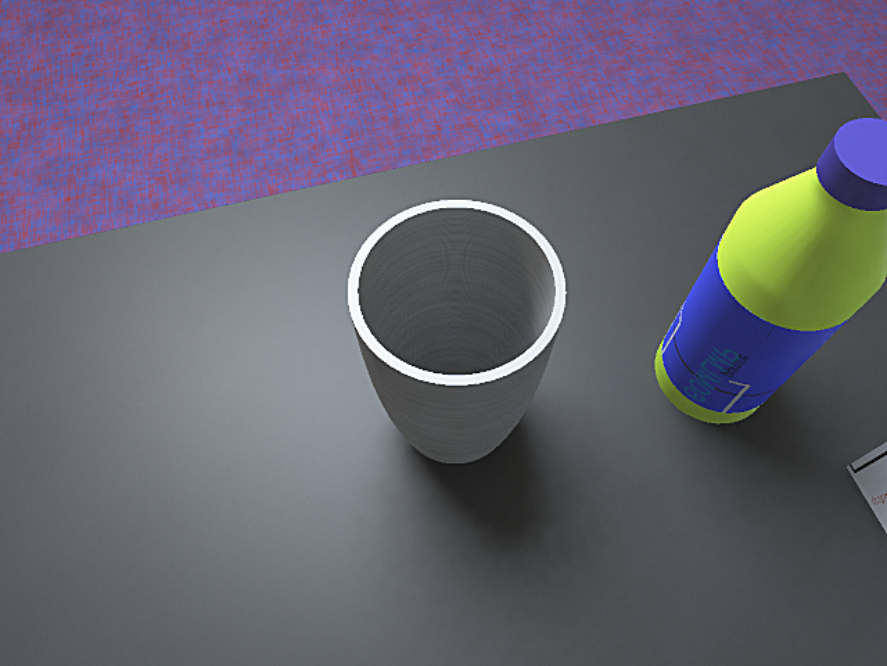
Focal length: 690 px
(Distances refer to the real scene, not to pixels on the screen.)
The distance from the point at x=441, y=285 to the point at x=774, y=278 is 14.4 cm.
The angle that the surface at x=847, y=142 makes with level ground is 0°.
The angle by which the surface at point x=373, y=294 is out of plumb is 1°.
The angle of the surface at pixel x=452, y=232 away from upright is 1°.
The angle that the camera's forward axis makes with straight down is 28°.
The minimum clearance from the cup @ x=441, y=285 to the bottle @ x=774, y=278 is 7.1 cm.
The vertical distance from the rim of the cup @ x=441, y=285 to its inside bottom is 12.1 cm.
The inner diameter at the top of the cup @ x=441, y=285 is 7.5 cm.
